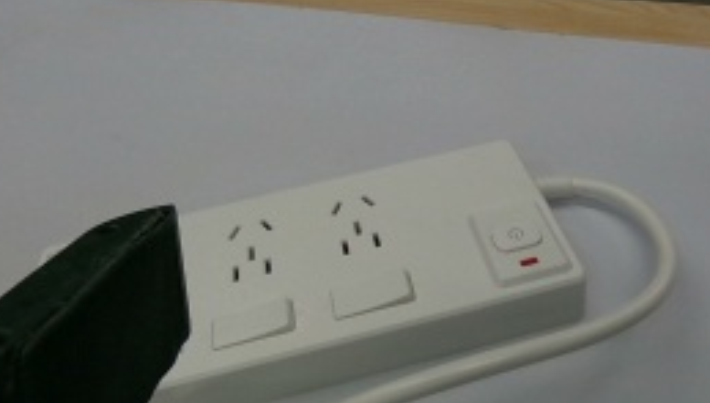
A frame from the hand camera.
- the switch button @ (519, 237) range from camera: 220 mm.
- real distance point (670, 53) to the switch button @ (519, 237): 194 mm.
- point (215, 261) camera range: 244 mm.
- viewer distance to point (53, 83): 435 mm.
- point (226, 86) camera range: 390 mm.
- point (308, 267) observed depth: 233 mm.
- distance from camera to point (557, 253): 212 mm.
